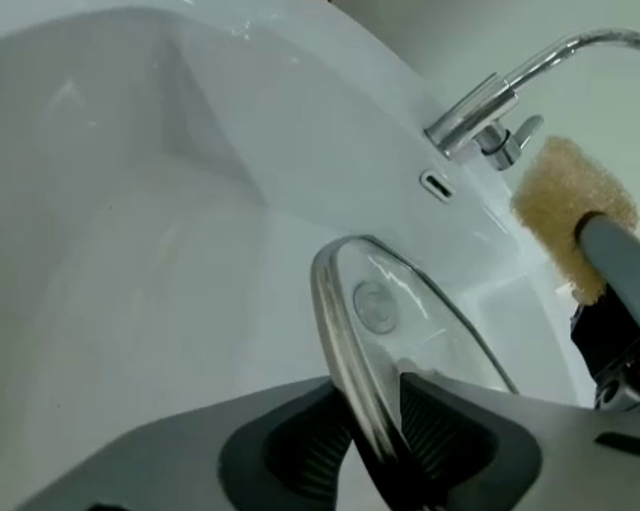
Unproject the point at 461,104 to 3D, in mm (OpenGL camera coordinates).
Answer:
(149, 175, -196)

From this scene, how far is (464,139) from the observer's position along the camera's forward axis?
8.47 inches

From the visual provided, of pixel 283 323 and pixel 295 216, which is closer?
pixel 283 323

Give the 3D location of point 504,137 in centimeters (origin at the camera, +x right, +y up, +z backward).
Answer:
(20.8, 14.5, -19.4)

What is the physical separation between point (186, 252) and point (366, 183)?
167 mm

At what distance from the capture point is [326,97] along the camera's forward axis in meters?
0.168

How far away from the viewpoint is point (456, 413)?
0.177 feet

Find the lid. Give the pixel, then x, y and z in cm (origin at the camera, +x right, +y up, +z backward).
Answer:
(388, 332), at (7.3, -8.5, -23.1)

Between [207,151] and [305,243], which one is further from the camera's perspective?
[305,243]

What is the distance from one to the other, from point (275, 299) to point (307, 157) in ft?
0.416

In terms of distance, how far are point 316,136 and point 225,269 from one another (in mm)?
132

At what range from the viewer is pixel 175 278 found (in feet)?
0.478

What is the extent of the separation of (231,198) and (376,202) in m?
0.141

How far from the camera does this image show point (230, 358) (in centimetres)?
14.2

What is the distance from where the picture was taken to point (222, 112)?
0.170 meters

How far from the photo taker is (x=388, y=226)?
251 millimetres

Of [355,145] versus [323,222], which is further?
[323,222]

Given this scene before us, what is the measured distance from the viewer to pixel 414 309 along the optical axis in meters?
0.267
